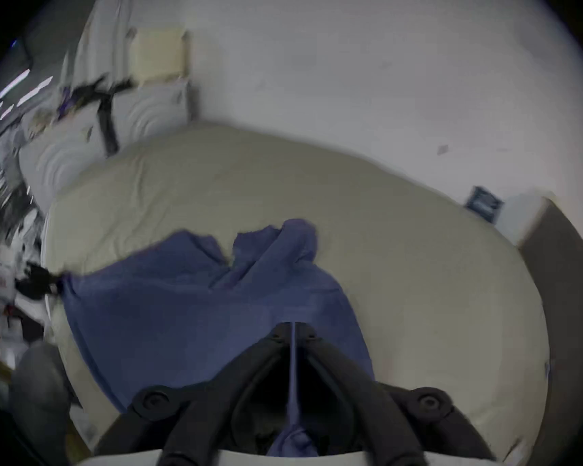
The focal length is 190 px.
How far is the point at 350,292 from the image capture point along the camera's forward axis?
0.971 ft

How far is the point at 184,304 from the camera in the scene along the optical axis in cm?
23.2

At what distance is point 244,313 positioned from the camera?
0.24m

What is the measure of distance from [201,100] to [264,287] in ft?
5.08

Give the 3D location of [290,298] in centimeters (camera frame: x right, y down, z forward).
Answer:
(-0.1, 9.1, 25.9)

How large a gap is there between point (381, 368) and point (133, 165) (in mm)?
942

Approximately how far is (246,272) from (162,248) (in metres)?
0.17

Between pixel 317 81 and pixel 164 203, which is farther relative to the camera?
pixel 317 81

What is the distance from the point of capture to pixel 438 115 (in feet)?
1.78

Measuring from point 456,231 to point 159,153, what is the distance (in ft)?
3.77

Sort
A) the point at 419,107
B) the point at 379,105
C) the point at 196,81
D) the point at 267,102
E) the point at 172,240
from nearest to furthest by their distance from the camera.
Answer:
the point at 172,240
the point at 419,107
the point at 379,105
the point at 267,102
the point at 196,81

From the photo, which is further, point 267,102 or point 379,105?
point 267,102

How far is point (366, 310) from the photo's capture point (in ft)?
0.90

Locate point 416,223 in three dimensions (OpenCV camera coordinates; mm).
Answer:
(349, -29, 468)

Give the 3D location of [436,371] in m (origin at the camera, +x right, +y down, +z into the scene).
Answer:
(0.226, 0.216, 0.191)

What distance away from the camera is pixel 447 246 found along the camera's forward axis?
41.2cm

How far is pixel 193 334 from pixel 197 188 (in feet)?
1.25

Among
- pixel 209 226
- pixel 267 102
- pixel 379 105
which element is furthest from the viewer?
pixel 267 102

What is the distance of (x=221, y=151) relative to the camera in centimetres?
67.4

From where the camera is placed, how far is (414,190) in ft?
2.13

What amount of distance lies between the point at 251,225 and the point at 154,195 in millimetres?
307

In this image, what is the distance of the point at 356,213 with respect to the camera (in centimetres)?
46.1

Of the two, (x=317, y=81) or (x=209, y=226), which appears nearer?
(x=209, y=226)
